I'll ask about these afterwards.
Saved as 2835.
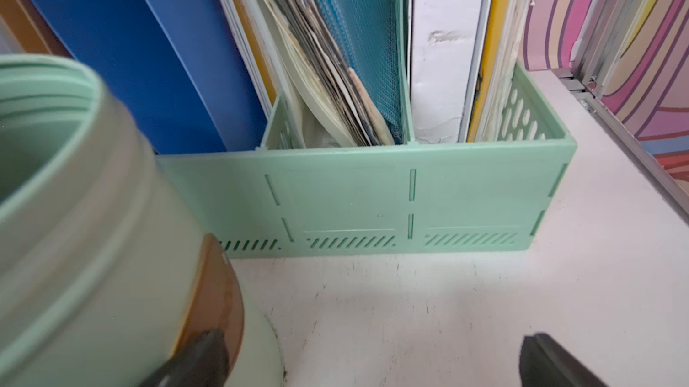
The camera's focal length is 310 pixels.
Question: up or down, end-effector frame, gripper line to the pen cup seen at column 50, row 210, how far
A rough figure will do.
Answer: Up by 55 millimetres

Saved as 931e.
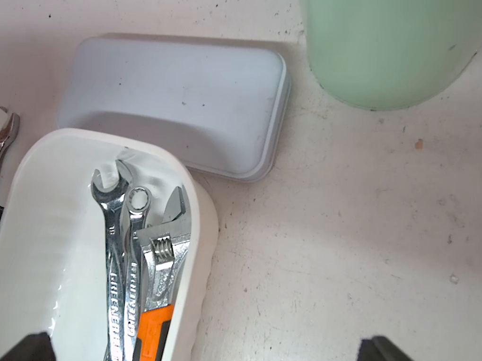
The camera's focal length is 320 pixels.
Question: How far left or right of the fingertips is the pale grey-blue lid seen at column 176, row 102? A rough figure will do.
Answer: Left by 33 millimetres

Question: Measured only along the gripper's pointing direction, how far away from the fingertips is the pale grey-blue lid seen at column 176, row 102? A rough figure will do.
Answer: About 188 millimetres

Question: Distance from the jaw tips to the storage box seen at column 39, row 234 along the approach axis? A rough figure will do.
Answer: About 153 millimetres

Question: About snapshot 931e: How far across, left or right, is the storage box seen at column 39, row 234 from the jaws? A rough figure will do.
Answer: Left by 149 millimetres

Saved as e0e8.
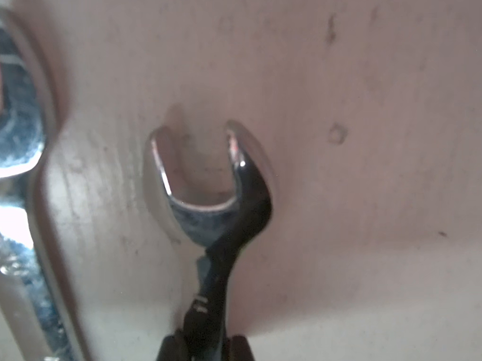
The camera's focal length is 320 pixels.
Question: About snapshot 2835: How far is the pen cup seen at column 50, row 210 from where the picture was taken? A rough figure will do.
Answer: About 61 millimetres

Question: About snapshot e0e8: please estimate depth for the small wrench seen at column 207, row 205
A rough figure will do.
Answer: About 77 millimetres

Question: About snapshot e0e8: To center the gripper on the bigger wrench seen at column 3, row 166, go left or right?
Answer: Left

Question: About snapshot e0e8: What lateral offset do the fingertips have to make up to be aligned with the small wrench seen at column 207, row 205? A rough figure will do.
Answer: Left by 2 millimetres

